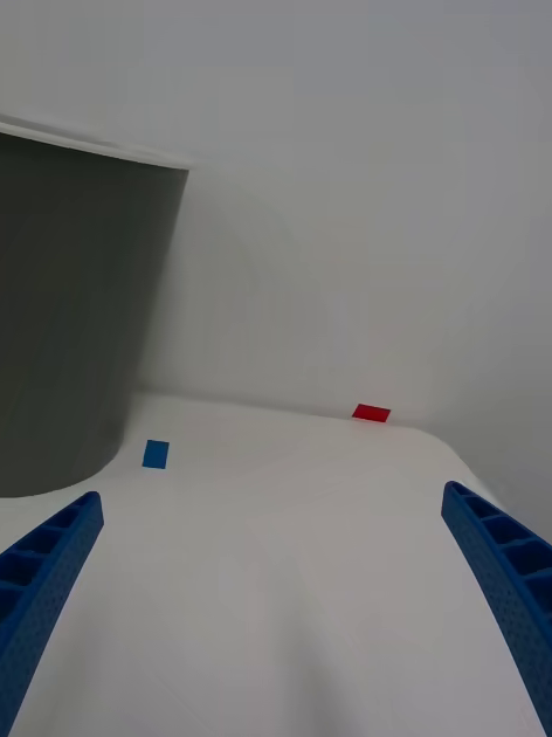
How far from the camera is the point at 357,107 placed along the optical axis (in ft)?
1.248

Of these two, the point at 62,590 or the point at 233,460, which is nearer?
the point at 62,590

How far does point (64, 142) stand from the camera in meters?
0.210

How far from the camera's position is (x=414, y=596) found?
31.9cm

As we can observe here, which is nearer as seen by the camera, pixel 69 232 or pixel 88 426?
pixel 69 232

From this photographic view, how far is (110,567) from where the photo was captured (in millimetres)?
278

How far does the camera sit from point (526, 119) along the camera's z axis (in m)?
0.404

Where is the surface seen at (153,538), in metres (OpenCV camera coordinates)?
(-0.082, 0.114, 0.307)

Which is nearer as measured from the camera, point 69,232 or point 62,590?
point 62,590

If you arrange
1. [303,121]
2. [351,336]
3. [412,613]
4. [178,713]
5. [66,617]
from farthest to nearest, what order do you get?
[351,336] → [303,121] → [412,613] → [66,617] → [178,713]

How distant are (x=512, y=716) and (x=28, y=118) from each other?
0.516 m

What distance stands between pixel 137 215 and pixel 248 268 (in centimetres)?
18.9

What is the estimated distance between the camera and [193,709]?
219mm

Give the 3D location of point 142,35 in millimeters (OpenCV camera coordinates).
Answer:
(-100, -248, 336)

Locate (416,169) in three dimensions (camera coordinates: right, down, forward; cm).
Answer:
(12.7, -18.0, 41.2)

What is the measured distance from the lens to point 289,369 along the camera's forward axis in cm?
49.8

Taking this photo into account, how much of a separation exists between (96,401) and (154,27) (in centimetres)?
27.8

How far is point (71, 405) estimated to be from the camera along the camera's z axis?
11.63 inches

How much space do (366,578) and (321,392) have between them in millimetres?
231

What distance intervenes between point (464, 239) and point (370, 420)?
22.6 cm

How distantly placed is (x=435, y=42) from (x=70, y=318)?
35.4 centimetres

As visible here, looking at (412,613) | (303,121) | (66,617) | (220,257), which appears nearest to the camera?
(66,617)

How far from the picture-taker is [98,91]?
0.349m
